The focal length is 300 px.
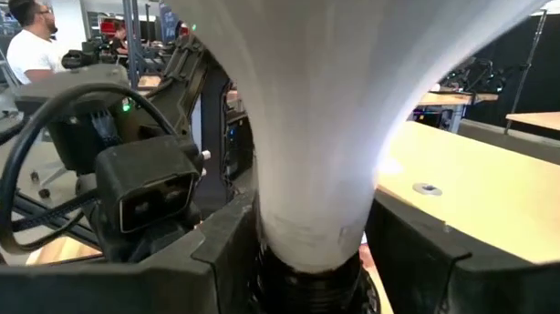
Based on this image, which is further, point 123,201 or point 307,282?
point 123,201

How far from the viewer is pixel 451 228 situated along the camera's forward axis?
0.244 ft

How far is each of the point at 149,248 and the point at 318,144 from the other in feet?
0.510

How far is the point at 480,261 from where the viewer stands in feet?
0.191

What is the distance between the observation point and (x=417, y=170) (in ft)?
2.789

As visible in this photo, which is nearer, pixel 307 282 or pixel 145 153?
pixel 307 282

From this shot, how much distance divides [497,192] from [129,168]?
87.5 centimetres

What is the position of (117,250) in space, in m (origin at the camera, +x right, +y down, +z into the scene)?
(-0.100, 0.058, 0.181)

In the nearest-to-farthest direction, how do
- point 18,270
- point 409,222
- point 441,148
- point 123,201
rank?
point 18,270
point 409,222
point 123,201
point 441,148

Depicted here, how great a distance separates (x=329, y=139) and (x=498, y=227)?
72.5 centimetres

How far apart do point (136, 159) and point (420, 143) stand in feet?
3.506

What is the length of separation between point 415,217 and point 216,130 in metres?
0.444

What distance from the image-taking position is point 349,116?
0.202 feet

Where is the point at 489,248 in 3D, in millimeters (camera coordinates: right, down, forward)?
(46, 20, 64)

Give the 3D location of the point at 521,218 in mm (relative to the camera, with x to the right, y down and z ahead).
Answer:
(537, 138, 651)

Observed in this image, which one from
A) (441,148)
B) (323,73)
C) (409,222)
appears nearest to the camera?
(323,73)

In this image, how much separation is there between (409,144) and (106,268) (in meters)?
1.125

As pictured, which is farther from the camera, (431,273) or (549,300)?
(431,273)

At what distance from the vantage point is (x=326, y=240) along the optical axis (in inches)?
3.13

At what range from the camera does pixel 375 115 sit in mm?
63

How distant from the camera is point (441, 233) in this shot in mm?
70

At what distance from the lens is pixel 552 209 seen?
27.21 inches

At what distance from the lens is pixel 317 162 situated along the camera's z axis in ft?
0.222
